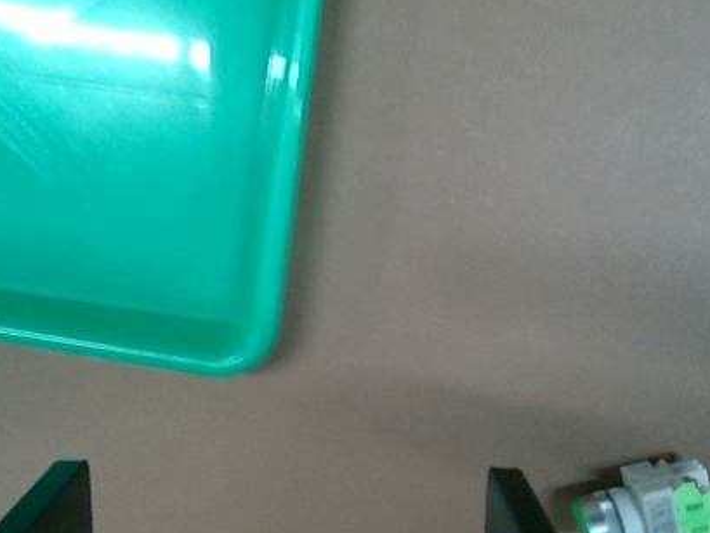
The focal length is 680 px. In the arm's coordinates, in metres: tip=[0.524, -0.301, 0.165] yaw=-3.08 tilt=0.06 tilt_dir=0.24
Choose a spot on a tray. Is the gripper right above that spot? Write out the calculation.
Tray: pixel (42, 32)
Where the gripper would land: (333, 342)
Error right in the image ≈ -0.136 m
Error up in the image ≈ 0.154 m
Image right, in the arm's axes = (cos(yaw), sin(yaw)) = (cos(-3.08), sin(-3.08)) = (-0.998, -0.062)
Image up, in the arm's axes = (-sin(yaw), cos(yaw)) = (0.062, -0.998)
Move = error right × image right + error up × image up = -0.136 × (-0.998, -0.062) + 0.154 × (0.062, -0.998) = (0.145, -0.145) m
Goal = tip + move = (0.524, -0.301) + (0.145, -0.145) = (0.669, -0.446) m
Length of the move = √(0.145² + (-0.145)²) = 0.205 m
Lined up (within 0.02 m)? 0.205 ≥ 0.02, so no
